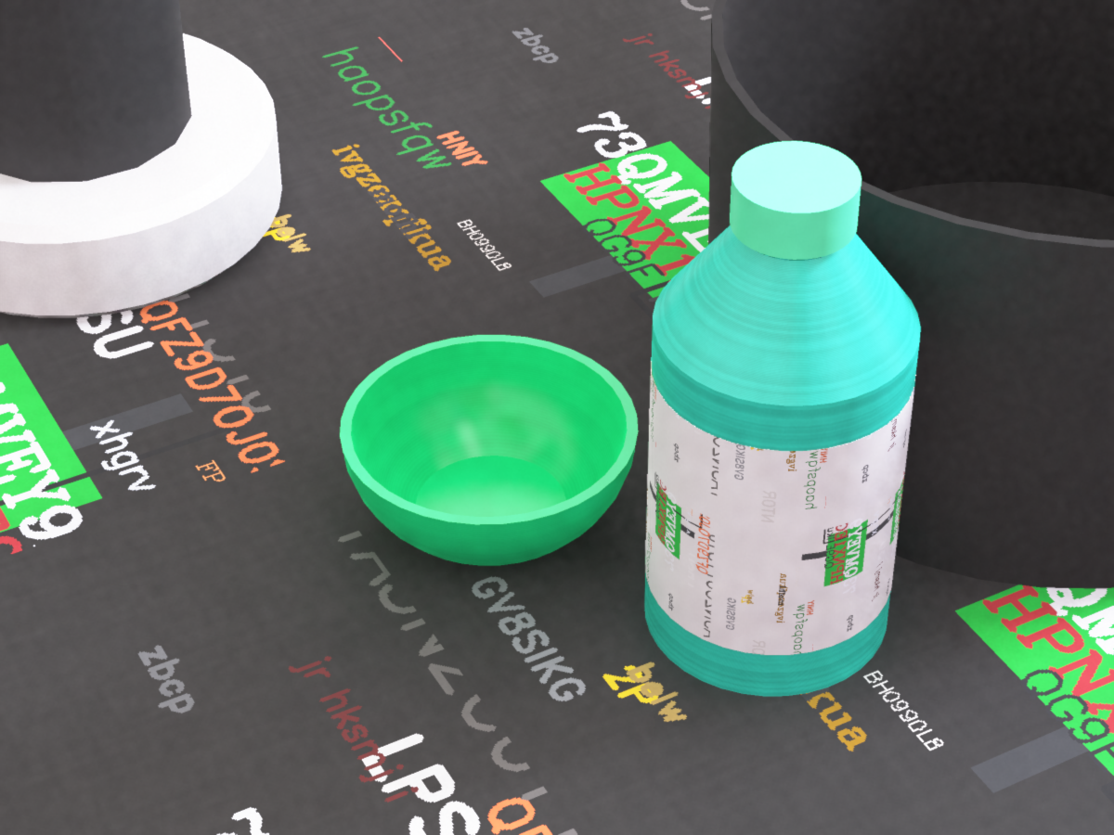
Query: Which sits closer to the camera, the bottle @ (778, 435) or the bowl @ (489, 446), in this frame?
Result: the bottle
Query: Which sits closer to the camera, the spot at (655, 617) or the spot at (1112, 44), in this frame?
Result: the spot at (655, 617)
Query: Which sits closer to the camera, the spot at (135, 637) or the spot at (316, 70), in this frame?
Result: the spot at (135, 637)
